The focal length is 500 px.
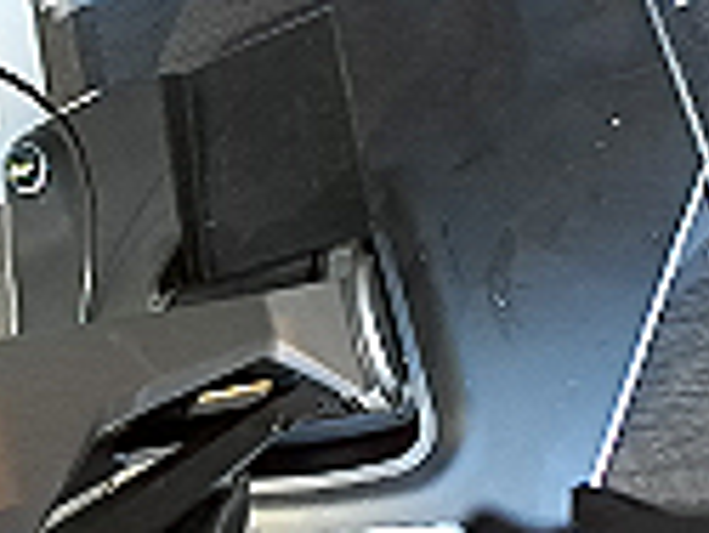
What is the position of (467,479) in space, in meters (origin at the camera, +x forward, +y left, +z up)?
(0.381, -0.086, -0.162)

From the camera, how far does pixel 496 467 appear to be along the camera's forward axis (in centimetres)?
37.6

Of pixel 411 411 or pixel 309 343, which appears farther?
pixel 411 411

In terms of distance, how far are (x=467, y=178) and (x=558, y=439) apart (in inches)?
8.17

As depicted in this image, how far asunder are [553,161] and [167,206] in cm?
35.1

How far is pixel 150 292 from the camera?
47.9 cm

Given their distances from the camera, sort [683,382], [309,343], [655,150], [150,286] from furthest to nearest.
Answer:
[683,382] > [150,286] > [655,150] > [309,343]

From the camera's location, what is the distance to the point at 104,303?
1.621ft

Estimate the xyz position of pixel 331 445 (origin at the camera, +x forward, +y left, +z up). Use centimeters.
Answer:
(43.9, 2.0, -15.9)

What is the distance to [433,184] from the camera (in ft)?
1.343

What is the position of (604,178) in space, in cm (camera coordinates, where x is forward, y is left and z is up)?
(37.5, -18.3, 6.5)

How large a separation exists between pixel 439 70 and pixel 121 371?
0.361m

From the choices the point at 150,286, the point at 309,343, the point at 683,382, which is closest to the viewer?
the point at 309,343

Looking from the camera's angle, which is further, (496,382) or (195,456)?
(496,382)

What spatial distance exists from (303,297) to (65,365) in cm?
15.5

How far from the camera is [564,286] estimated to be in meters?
0.375

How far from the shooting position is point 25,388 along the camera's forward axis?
12.0 centimetres

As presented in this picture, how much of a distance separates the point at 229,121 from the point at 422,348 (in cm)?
31.0

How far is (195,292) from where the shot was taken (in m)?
0.384

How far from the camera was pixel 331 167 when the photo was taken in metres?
0.467

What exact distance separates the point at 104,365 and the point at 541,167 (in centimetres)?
34.3

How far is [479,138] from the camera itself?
1.321ft

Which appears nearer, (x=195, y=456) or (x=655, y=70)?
(x=195, y=456)
